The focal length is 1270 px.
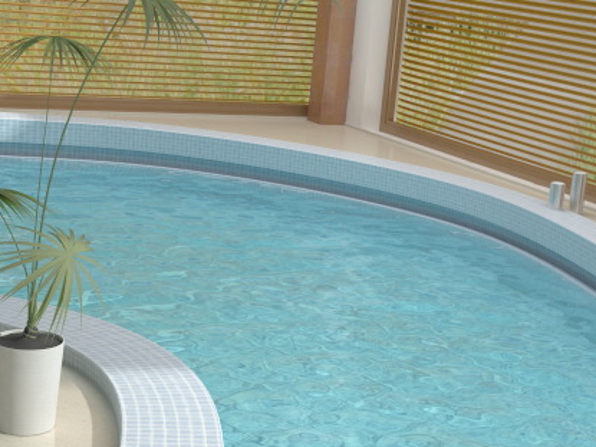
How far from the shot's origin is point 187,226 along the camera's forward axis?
9.32 meters

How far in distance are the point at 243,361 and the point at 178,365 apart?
3.92 feet

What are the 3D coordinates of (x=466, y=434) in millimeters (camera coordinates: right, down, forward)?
(755, 951, 5688)

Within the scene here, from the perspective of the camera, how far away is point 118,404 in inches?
190

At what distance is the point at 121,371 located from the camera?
17.0 feet

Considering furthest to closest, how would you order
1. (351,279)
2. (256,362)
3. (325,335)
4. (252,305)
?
(351,279) → (252,305) → (325,335) → (256,362)

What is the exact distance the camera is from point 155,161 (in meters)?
11.6

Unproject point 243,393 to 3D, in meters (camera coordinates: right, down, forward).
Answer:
(-0.25, 0.79, 6.01)

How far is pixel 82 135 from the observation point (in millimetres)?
11417

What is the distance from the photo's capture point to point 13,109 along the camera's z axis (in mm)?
12186

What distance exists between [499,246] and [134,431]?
17.9 ft

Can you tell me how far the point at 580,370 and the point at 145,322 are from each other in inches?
92.6

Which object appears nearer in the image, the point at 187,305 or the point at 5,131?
the point at 187,305

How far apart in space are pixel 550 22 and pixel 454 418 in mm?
6066

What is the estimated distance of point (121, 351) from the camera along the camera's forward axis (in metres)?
5.41

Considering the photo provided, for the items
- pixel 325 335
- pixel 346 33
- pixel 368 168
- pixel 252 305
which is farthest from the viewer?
pixel 346 33

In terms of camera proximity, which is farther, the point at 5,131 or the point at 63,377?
the point at 5,131

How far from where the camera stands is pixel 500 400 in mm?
6173

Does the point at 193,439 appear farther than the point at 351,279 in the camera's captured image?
No

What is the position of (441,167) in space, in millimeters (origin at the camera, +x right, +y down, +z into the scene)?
(1286, -502, 11346)

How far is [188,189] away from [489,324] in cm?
388

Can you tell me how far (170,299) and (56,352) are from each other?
2.79 metres

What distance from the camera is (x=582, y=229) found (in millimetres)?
8777
